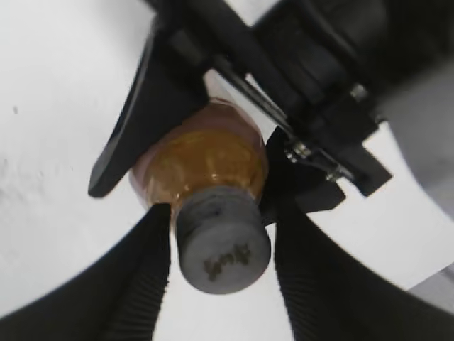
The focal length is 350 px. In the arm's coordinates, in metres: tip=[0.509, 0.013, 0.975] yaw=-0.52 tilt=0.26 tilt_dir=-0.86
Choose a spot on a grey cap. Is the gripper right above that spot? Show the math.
Grey cap: pixel (223, 252)
Going straight down, the gripper lands at: (225, 230)
Gap right in the image ≈ -0.005 m
Gap up in the image ≈ 0.006 m, ignoring height (the point only appears below the landing spot because of the viewpoint)
Image right, in the arm's axes = (cos(yaw), sin(yaw)) = (cos(-0.52), sin(-0.52)) = (0.868, -0.497)
Image up, in the arm's axes = (-sin(yaw), cos(yaw)) = (0.497, 0.868)
Move = gap right · image right + gap up · image up = -0.005 · (0.868, -0.497) + 0.006 · (0.497, 0.868) = (-0.001, 0.008) m
New position = tip + move = (0.509, 0.013) + (-0.001, 0.008) = (0.508, 0.021) m
Length of the move = √((-0.001)² + 0.008²) = 0.008 m
Lined up (within 0.02 m)? 0.008 < 0.02, so yes
